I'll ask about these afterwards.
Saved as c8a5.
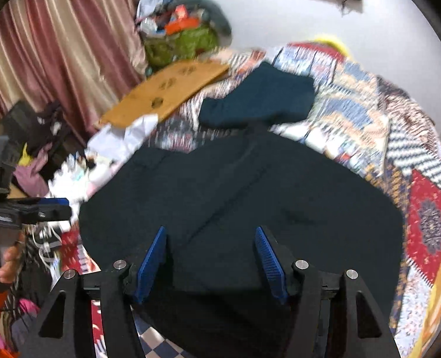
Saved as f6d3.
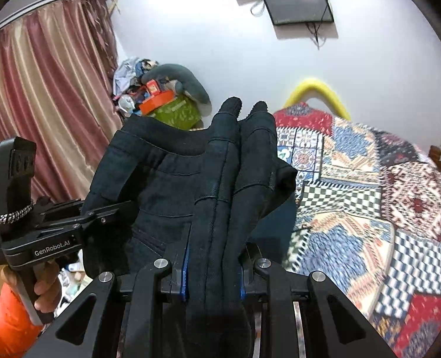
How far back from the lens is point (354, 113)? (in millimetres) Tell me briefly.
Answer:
Approximately 958 millimetres.
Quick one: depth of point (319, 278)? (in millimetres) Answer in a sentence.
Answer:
It's about 62 millimetres away.
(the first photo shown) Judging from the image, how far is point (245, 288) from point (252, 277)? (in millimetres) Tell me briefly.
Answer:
About 9 millimetres.
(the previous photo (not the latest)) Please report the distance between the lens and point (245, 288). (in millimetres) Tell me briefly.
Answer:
105 millimetres.
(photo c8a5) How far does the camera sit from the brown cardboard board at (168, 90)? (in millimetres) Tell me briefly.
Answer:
About 597 millimetres from the camera.
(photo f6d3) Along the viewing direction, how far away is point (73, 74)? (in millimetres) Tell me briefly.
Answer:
Around 992 millimetres.
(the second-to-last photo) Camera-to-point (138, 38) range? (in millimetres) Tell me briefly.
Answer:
Depth: 1207 millimetres.
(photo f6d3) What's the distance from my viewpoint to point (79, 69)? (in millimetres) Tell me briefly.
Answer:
Looks like 1025 millimetres.
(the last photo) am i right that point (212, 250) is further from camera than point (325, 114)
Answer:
No
